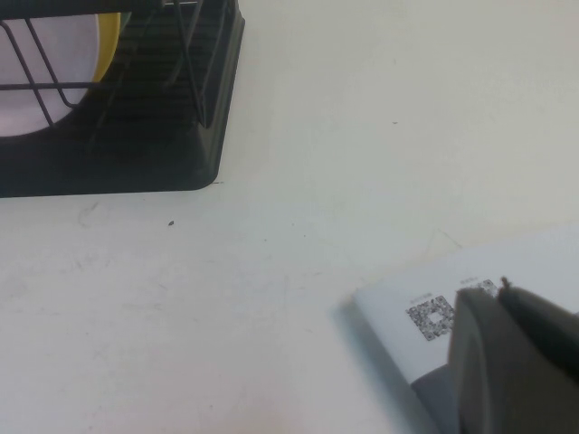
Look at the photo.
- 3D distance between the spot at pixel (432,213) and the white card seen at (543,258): 68 millimetres
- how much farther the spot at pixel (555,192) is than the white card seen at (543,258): 49 millimetres
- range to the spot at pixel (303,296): 297 millimetres
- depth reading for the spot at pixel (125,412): 251 millimetres
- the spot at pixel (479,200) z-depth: 349 millimetres
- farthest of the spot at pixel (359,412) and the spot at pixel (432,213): the spot at pixel (432,213)
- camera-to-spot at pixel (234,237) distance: 337 millimetres
